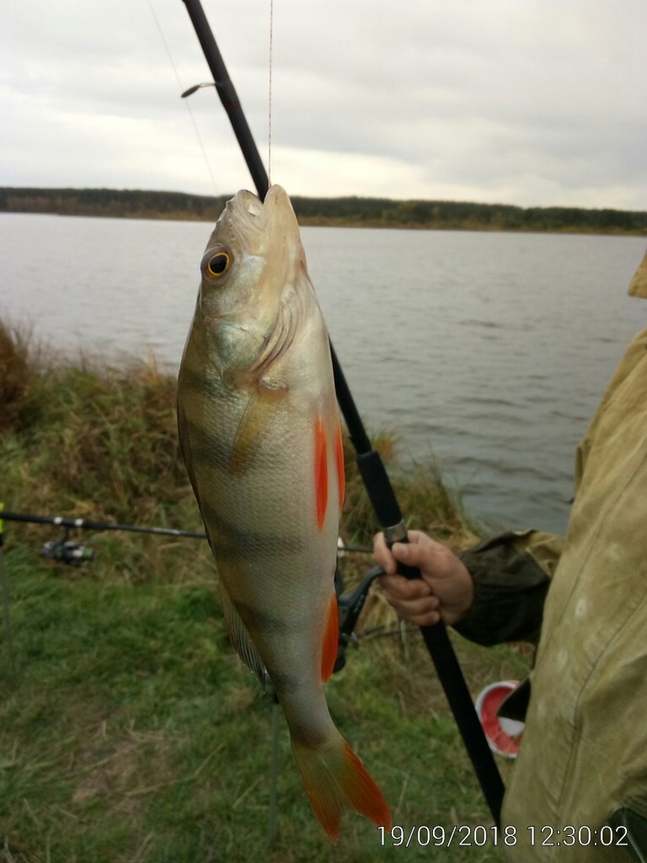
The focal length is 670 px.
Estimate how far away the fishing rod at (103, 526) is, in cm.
86.9
